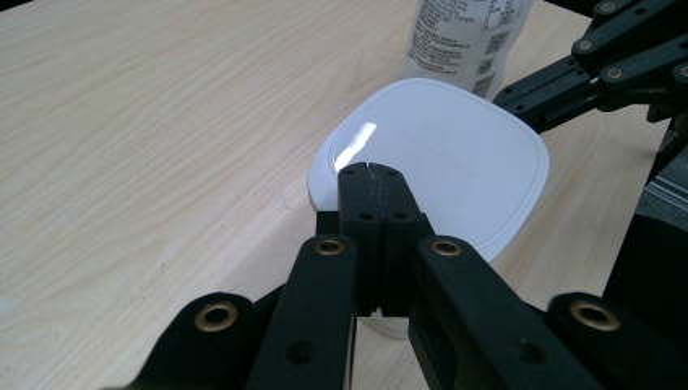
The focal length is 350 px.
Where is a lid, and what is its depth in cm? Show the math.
Position in the image: (461, 153)
Opposite edges: (331, 132), (540, 193)
Size in the image = √((540 - 331)² + (193 - 132)²) = 218 px
Physical size ≈ 7.0 cm
Depth = focal length · physical size / size in the image = 350 · 7.0 / 218 = 11.2 cm
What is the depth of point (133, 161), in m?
0.267
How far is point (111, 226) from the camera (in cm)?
23.6
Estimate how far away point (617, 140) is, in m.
0.308
